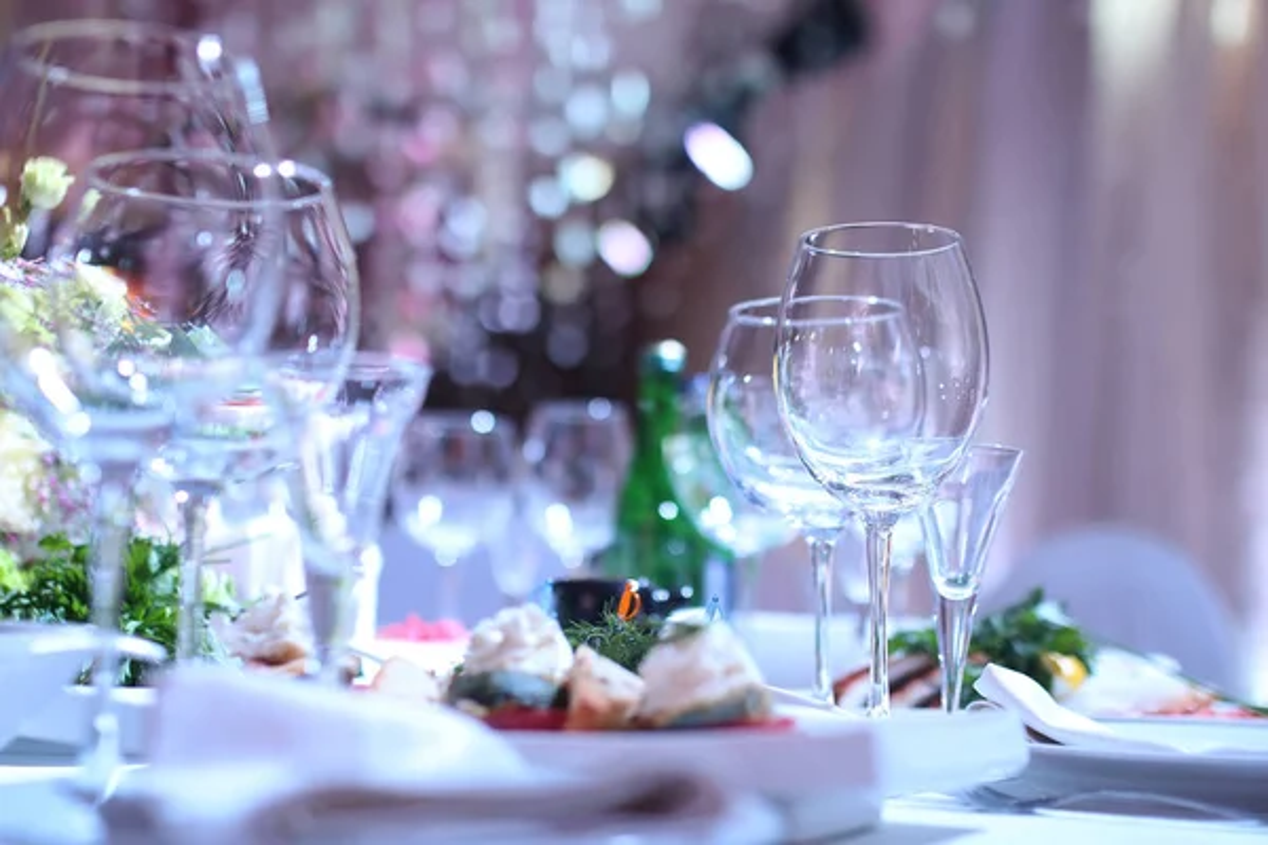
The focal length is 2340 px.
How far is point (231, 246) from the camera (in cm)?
88.9
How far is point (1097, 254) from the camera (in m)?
2.80
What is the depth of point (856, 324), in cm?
100.6
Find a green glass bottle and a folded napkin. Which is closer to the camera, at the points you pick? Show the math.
Green glass bottle: pixel (654, 493), depth ~ 187.3 cm
Folded napkin: pixel (1072, 721), depth ~ 101.3 cm
Comparison: 101.3 < 187.3
Closer: folded napkin
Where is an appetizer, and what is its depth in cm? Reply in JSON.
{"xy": [1051, 668], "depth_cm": 120.9}
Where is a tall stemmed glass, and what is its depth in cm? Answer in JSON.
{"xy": [292, 336], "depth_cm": 90.5}
